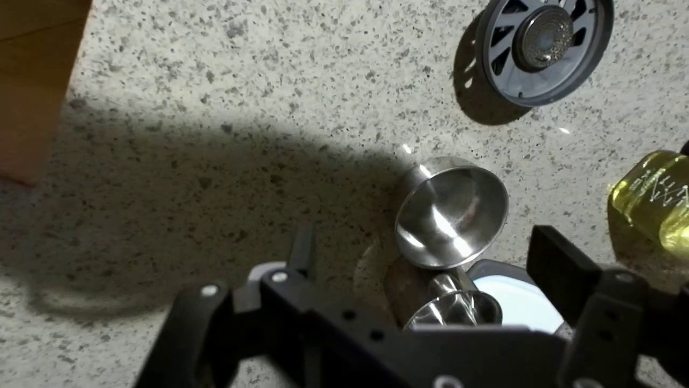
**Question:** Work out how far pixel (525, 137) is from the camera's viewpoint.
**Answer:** 38.4 cm.

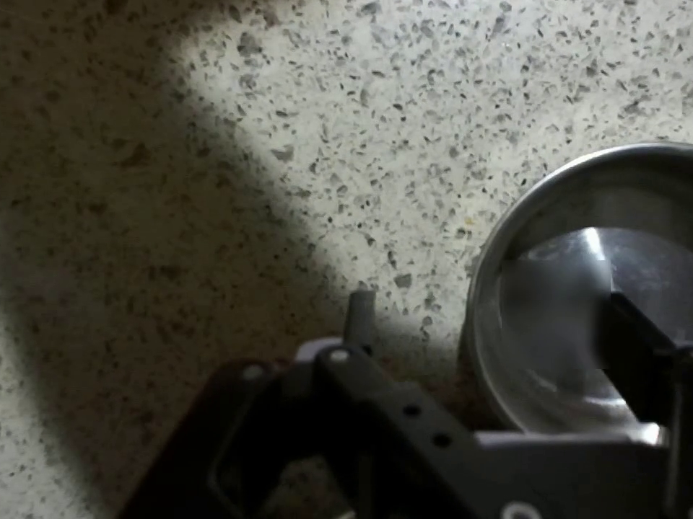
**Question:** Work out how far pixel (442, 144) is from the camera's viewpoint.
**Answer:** 20.3 cm.

